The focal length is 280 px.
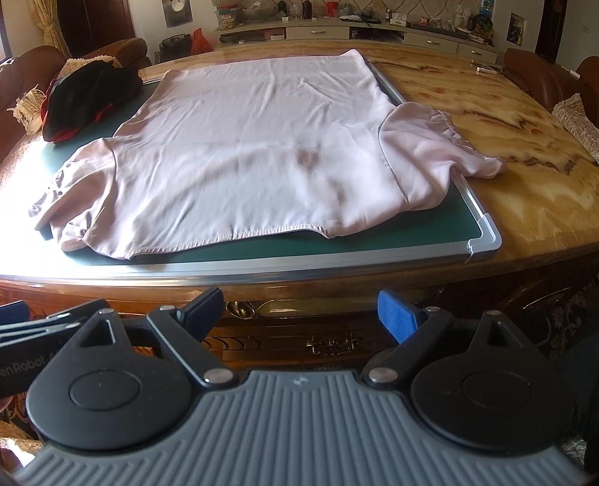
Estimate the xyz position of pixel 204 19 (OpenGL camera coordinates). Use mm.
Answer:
(-794, 1703, -1672)

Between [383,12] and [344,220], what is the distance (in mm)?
2426

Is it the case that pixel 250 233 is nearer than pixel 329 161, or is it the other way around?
pixel 250 233

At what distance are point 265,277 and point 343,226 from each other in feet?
0.26

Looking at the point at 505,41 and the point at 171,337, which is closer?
the point at 171,337

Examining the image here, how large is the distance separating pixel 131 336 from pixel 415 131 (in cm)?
36.8

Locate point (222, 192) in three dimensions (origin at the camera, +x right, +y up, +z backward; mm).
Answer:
(-86, 40, -288)

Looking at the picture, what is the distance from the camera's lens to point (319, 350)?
433 millimetres

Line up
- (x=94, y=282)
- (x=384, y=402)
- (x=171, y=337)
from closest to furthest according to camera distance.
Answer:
(x=384, y=402), (x=171, y=337), (x=94, y=282)

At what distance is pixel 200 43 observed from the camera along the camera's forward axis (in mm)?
1727

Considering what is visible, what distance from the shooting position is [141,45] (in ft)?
4.08

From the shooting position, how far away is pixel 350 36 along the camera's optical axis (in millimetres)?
1698

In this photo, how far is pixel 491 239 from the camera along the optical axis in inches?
9.17

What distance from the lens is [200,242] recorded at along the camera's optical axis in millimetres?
244

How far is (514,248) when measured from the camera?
244 millimetres

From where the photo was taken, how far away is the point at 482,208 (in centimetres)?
25.8

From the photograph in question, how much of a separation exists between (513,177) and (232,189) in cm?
38.9
